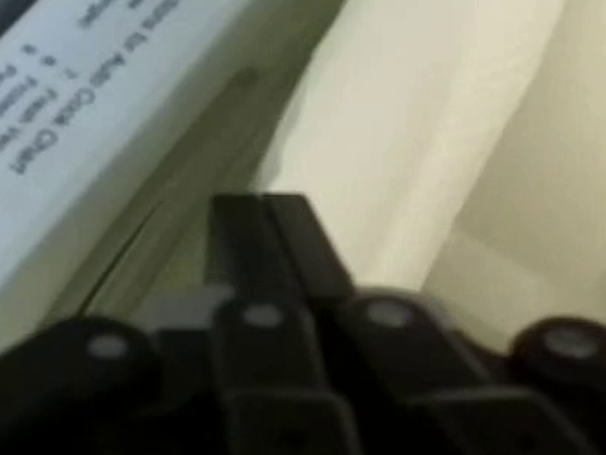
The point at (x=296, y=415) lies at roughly 4.1 in from the camera.
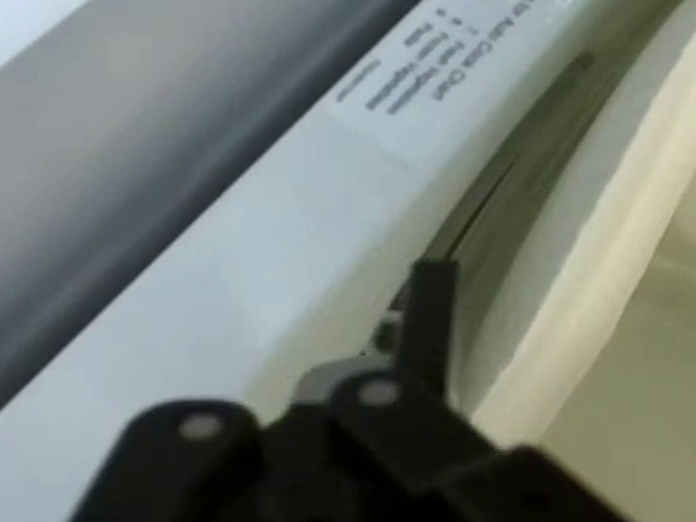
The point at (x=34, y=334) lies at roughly 8.1 in from the camera.
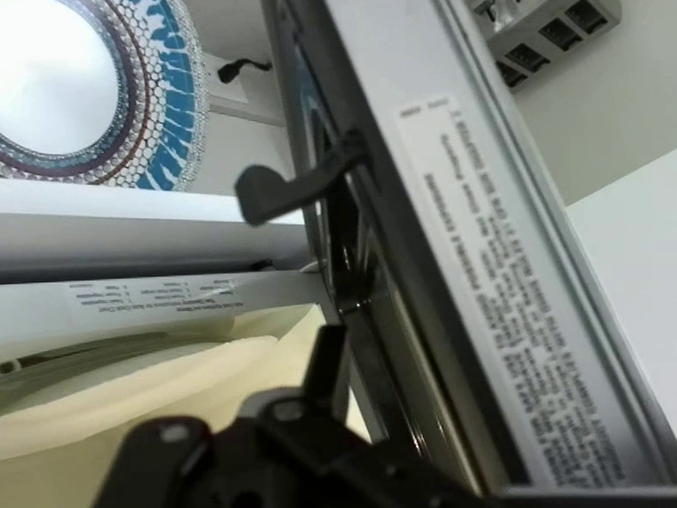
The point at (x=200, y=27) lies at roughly 39.8 in from the camera.
